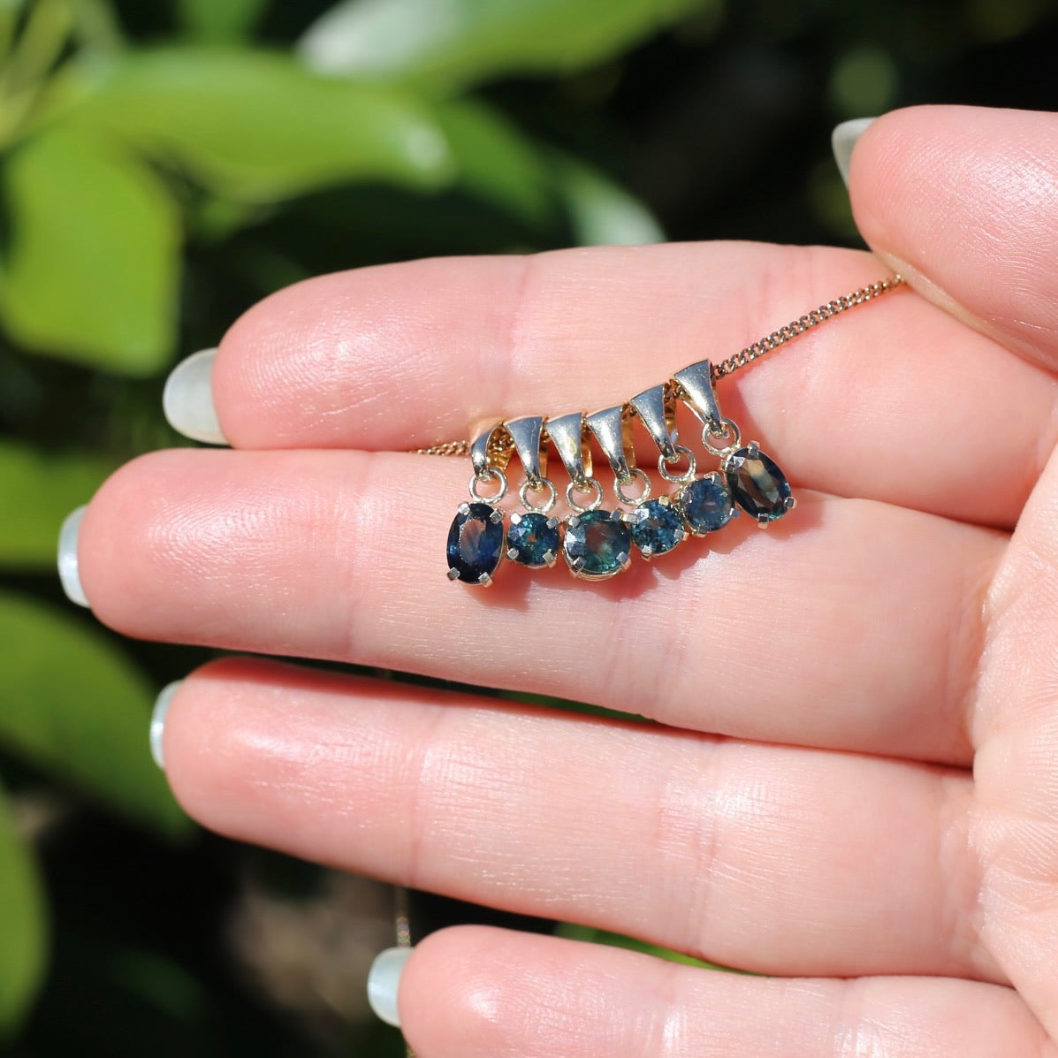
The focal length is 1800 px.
**How wide is the pendant at (479,520), so I know how far to open the claw?**
0.4 cm

**need distance the teal gemstone at (757,484) to the pendant at (479,520)**
2.3 cm

**How long is the pendant at (479,520), measured along its longest visible side?**
1.3 cm

**Please tell me the depth of the pendant at (479,520) as seen from the camera.
A: 7.7 cm
B: 14.9 cm
C: 28.9 cm
D: 3.9 cm**
B

